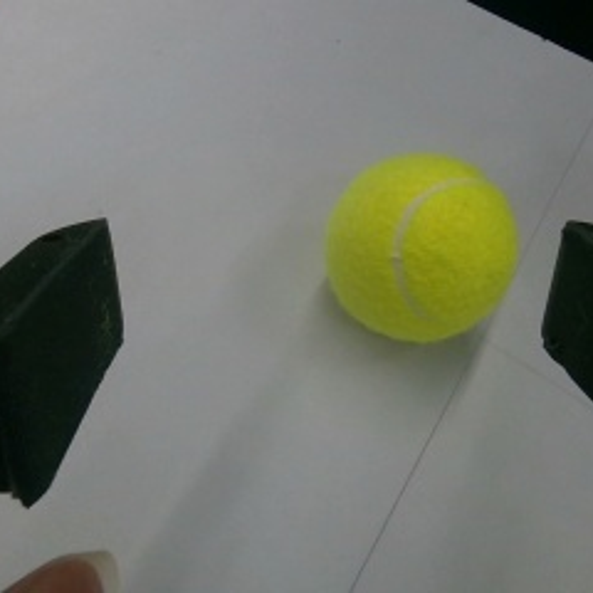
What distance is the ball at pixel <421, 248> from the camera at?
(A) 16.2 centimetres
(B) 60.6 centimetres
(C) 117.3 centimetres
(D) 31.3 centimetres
A
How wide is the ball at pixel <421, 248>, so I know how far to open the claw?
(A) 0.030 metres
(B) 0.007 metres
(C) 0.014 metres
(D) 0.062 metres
D
